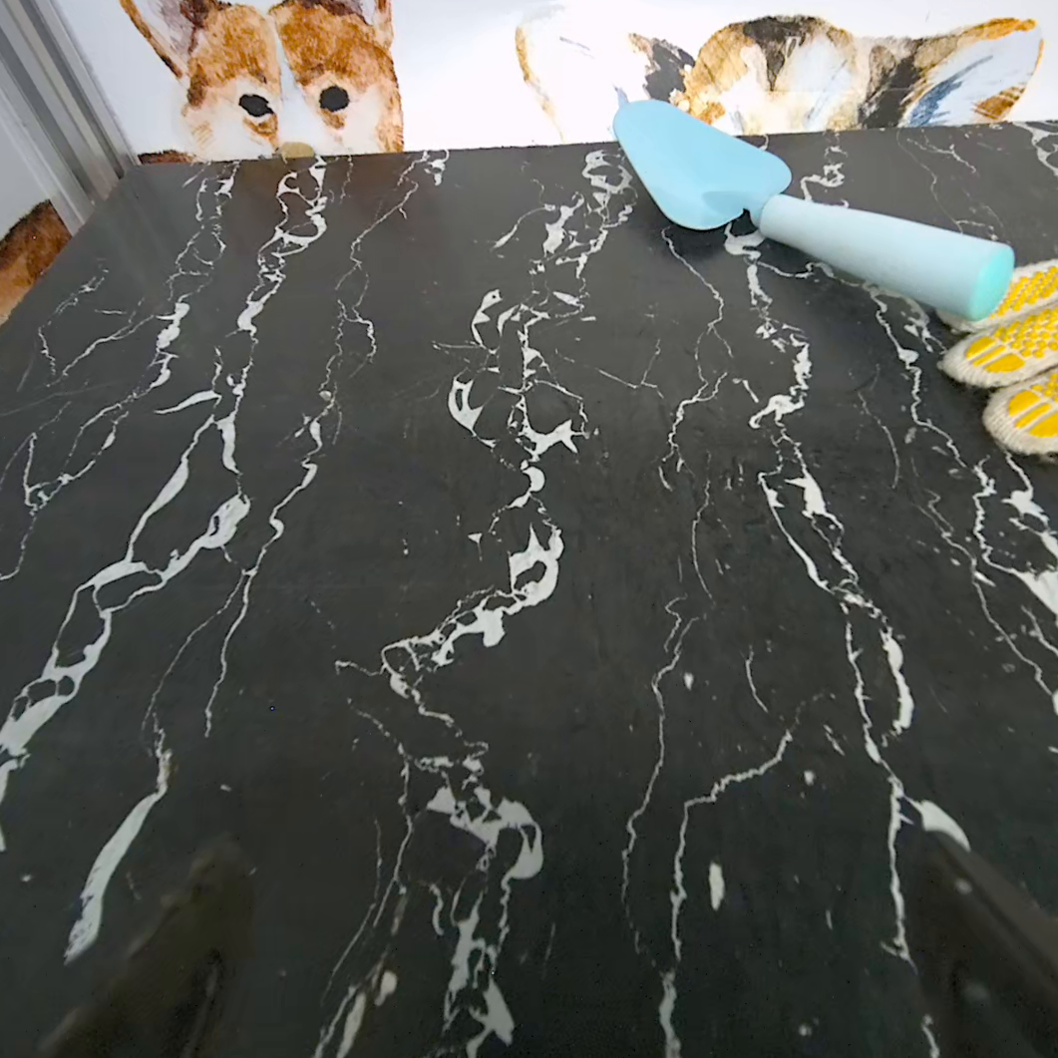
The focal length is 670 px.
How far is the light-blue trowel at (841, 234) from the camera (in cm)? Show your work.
Real size ≈ 18.0 cm
Endpoints: (620, 142), (999, 300)
Apparent size = √((999 − 620)² + (300 − 142)²) = 411 px
Distance = focal length × real size ÷ apparent size = 670 × 18.0 ÷ 411 = 29.3 cm
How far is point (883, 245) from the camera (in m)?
0.26
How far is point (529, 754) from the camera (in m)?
0.17
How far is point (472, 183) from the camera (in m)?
0.35
